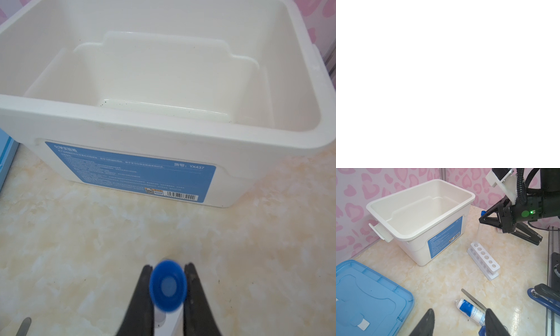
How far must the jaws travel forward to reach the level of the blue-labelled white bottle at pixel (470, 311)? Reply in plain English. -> 137 millimeters ahead.
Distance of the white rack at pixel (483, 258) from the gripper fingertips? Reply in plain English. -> I'd put it at 291 millimeters.
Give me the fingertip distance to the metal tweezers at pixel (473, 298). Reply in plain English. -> Approximately 268 millimeters.
